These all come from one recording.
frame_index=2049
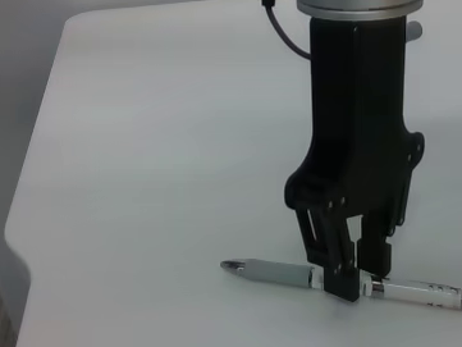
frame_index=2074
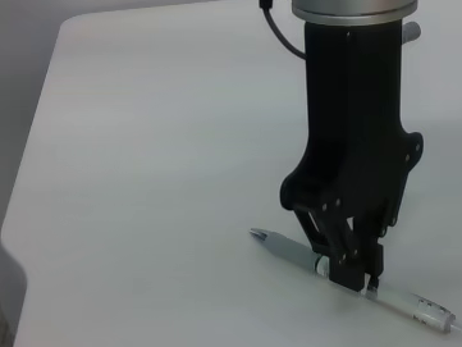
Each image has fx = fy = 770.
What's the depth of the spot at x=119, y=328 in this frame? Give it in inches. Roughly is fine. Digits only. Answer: 17
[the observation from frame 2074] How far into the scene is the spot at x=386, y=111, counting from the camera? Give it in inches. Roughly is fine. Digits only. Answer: 14
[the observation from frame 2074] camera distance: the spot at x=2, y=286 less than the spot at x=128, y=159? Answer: no
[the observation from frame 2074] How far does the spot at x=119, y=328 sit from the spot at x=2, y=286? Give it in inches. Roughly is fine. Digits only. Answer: 24
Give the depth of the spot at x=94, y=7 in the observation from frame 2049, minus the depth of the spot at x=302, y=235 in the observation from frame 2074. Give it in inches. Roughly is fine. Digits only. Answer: 14
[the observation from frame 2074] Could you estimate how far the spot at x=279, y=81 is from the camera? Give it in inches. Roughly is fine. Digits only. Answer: 26
